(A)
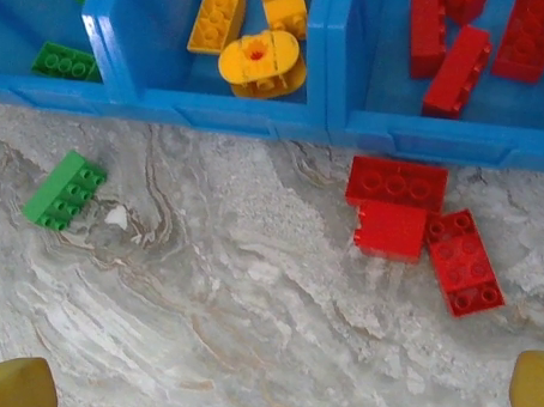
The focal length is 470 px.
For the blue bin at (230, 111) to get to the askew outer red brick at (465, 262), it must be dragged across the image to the right.
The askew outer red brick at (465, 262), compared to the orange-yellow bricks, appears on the right side in the image.
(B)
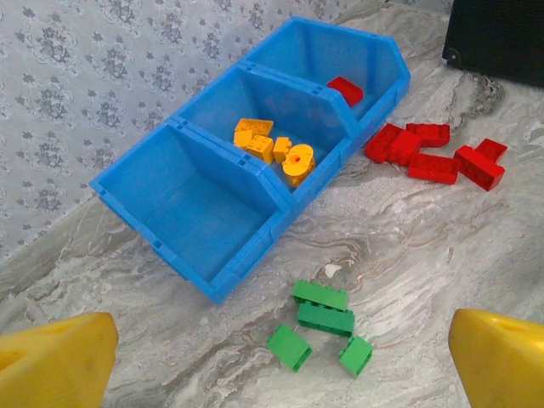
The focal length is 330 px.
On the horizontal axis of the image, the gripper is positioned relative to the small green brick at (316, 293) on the left.
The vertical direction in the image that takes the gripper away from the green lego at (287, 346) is up.
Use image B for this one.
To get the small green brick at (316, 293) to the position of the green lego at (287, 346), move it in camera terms 3.5 centimeters to the left, 5.1 centimeters down and 2.6 centimeters back.
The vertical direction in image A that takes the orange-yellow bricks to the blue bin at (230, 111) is down.
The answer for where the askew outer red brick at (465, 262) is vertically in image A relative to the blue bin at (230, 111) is down.
